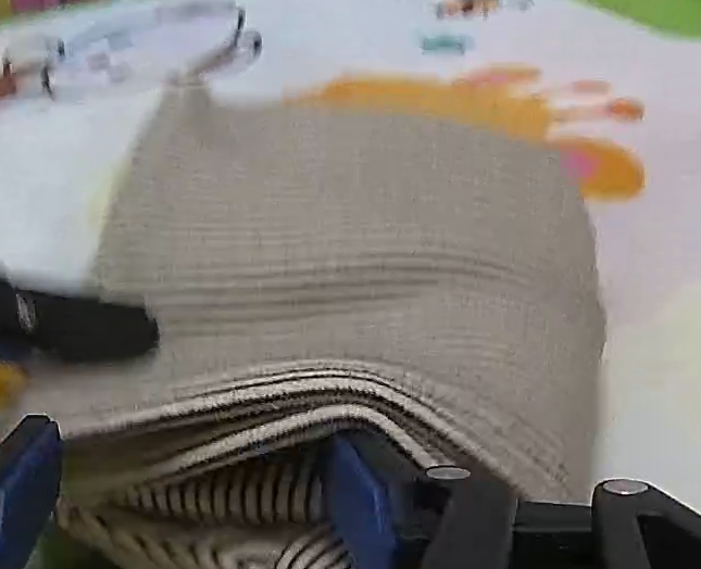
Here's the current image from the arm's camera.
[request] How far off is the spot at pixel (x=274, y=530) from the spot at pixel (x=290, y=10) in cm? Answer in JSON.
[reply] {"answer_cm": 59.6}
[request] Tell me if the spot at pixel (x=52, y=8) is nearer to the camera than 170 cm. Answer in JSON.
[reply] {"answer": true}
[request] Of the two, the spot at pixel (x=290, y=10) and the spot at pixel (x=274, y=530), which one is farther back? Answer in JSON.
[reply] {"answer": "spot at pixel (x=290, y=10)"}
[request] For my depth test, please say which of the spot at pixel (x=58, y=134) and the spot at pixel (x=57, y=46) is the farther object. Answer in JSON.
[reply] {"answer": "spot at pixel (x=57, y=46)"}
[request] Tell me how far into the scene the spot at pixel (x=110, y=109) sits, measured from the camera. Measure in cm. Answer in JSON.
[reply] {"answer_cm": 51.6}
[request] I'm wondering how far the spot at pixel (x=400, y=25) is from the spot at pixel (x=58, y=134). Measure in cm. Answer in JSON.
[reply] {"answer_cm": 27.4}
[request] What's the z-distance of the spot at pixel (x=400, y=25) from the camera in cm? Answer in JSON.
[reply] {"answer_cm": 60.0}
